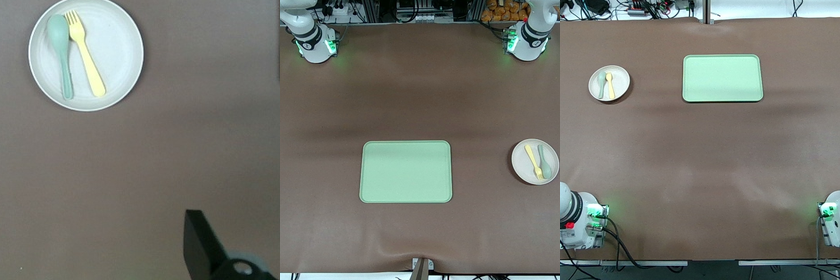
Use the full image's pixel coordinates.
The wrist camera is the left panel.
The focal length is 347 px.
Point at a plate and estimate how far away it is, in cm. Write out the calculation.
Location: (119, 42)
Opposite edges: (28, 53), (144, 53)
Size in pixels = 144 - 28 = 116 px
True size ≈ 20.4 cm
Distance = focal length · true size / size in pixels = 347 · 20.4 / 116 = 61.0 cm
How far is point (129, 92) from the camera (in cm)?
63.5
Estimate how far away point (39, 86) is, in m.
0.614
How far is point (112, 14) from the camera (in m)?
0.606
